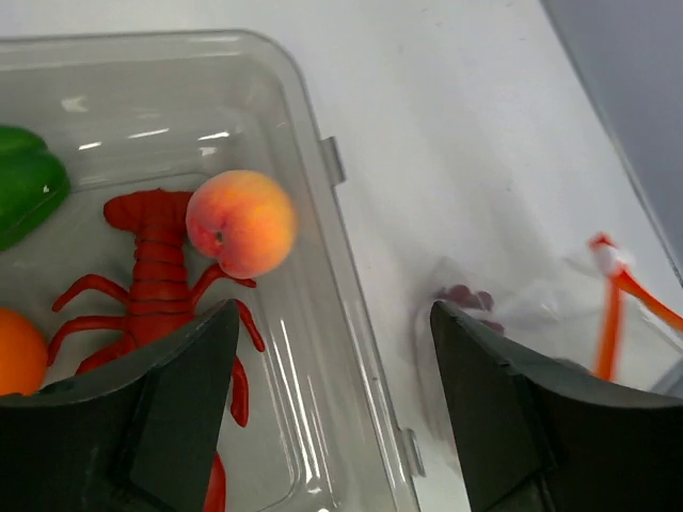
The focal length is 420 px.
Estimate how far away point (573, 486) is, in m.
0.07
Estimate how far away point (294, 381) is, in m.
0.36
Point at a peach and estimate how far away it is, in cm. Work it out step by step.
Pixel: (242, 224)
Endpoints: (204, 183), (282, 261)
Size in pixels = √((282 − 204)² + (261 − 183)²) = 110 px
True size ≈ 7.7 cm
Distance from the camera = focal length × true size / size in pixels = 420 × 7.7 / 110 = 29.4 cm
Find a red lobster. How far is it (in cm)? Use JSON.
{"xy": [161, 278], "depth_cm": 29.9}
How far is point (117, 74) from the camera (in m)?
0.28
